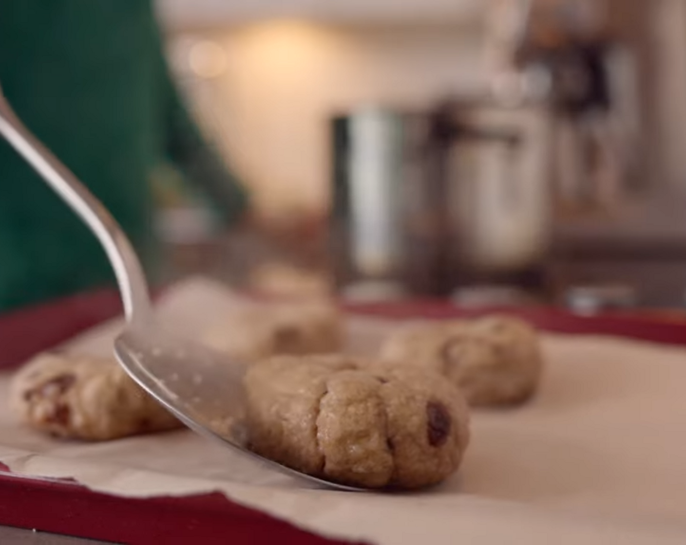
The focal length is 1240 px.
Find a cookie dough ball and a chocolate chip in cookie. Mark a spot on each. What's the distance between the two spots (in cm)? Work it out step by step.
Cookie dough ball: pixel (356, 419), depth ≈ 27.4 cm
Chocolate chip in cookie: pixel (438, 423), depth ≈ 28.0 cm
Gap across the image ≈ 1.9 cm
Depth gap = 28.0 - 27.4 = 0.6 cm
Straight-line distance = √(gap across the image² + depth gap²) = √(1.9² + 0.6²) = 2.0 cm
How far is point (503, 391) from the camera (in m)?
0.351
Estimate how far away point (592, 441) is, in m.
0.321
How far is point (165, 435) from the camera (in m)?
0.309
